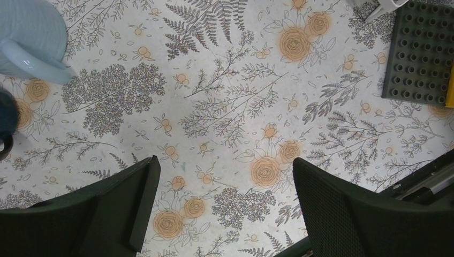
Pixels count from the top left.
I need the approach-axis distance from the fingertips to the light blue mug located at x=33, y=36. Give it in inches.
5.8

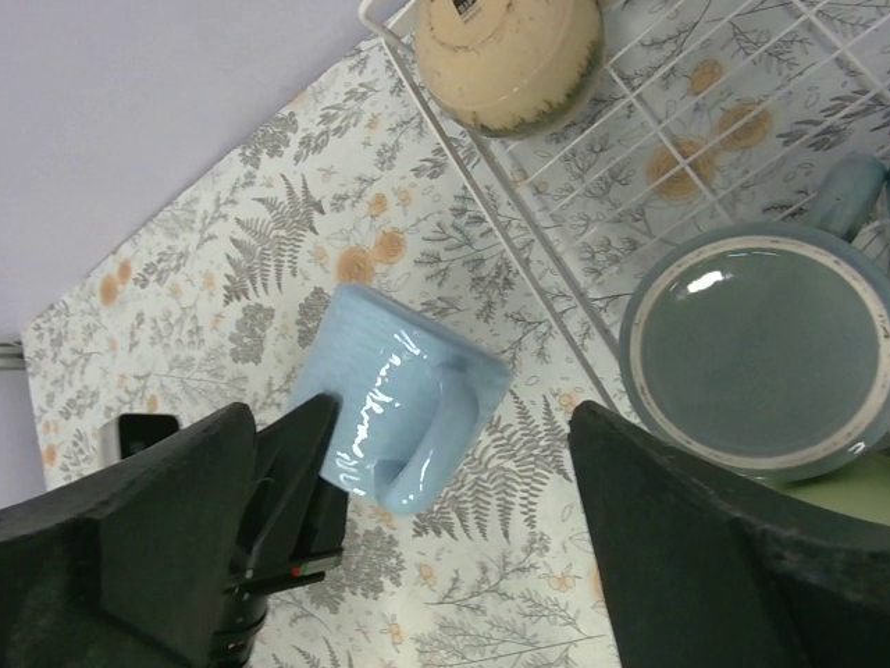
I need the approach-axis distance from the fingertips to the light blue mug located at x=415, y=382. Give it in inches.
2.8

